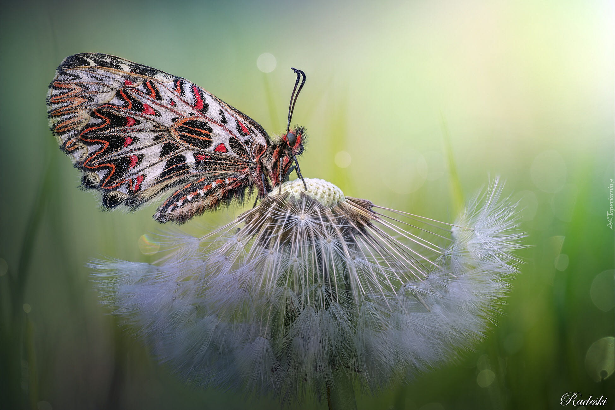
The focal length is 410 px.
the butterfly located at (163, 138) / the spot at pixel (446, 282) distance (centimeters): 3.2
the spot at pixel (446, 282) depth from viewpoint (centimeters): 3.8
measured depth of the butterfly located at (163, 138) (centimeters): 4.4
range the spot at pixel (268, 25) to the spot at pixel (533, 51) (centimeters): 3.3
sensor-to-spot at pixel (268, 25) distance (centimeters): 5.2
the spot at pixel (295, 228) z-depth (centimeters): 3.7
